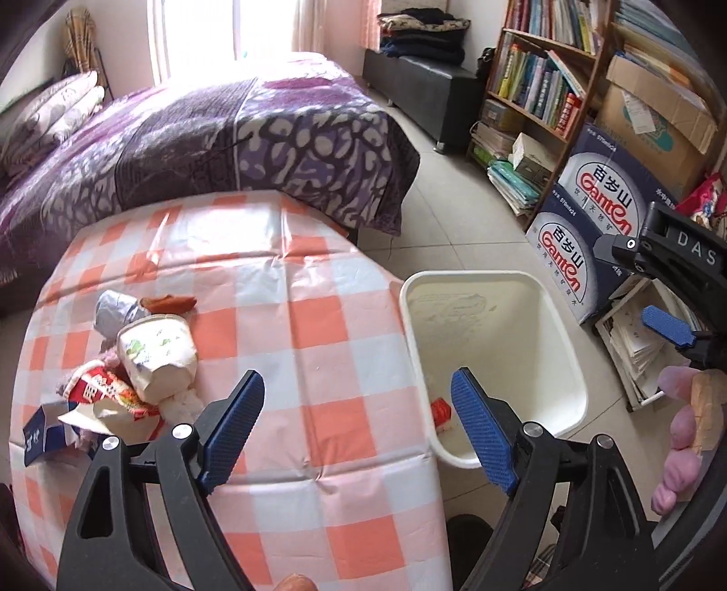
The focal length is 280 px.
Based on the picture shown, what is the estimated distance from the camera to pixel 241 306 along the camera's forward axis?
0.28 metres

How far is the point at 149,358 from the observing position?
0.18m

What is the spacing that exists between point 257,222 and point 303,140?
17.6 centimetres

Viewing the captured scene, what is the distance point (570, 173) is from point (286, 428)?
2.935 feet

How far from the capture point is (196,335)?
10.08 inches

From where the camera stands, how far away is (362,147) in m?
0.43

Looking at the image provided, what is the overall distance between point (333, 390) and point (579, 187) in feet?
2.68

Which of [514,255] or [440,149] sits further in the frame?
[440,149]

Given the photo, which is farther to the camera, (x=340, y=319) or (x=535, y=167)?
(x=535, y=167)

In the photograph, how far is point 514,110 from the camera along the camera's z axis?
754 mm

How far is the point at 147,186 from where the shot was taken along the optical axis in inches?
14.68

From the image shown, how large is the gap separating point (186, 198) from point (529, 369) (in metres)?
0.62

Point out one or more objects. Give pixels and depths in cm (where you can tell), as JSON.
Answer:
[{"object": "white bin", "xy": [555, 320], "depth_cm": 30.7}, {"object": "foil ball", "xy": [113, 309]}, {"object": "white paper cup", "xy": [156, 352], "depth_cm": 18.9}, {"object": "bookshelf", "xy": [540, 86]}, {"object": "blue carton", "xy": [43, 431]}, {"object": "brown scrap", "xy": [167, 302], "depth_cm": 25.2}]

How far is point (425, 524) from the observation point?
0.17 metres

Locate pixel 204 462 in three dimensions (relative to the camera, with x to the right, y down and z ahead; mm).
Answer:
(-44, 46, 61)

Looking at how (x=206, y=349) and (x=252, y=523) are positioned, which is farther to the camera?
(x=206, y=349)

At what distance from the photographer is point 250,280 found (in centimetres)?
29.8

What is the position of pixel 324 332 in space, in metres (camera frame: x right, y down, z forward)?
(-0.033, 0.030, 0.273)
